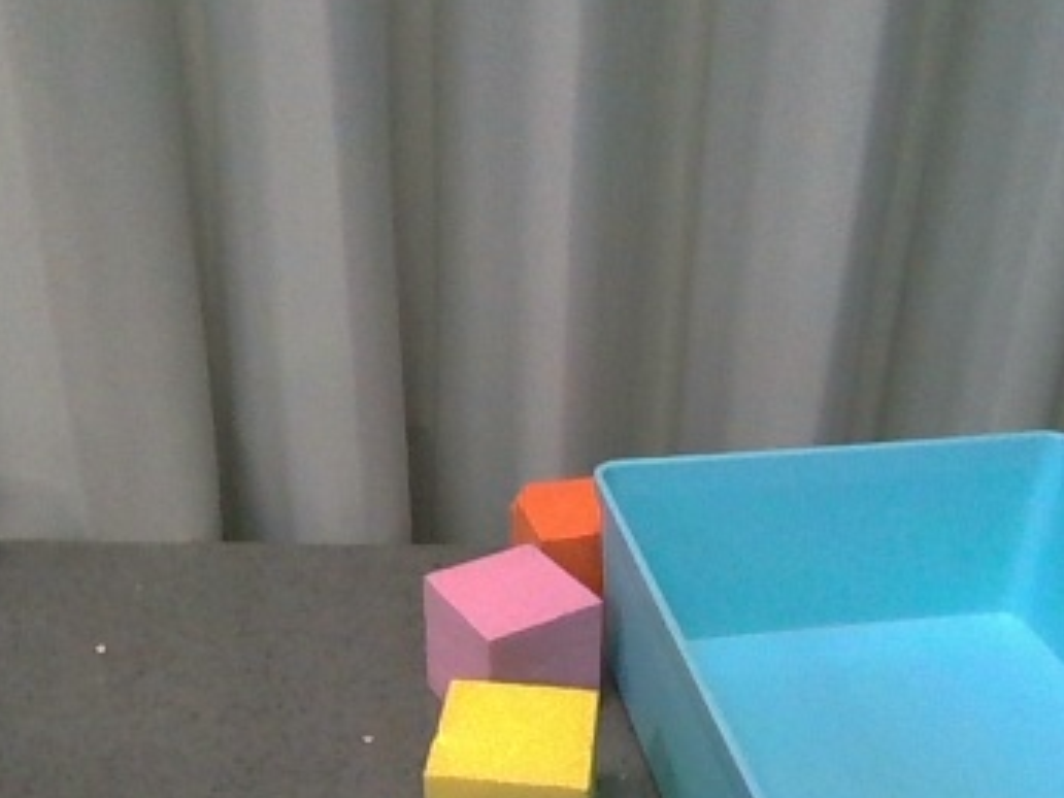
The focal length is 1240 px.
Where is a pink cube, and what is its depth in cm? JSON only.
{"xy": [511, 617], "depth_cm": 52.4}
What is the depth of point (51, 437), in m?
0.695
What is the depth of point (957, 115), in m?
0.642
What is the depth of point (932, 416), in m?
0.721
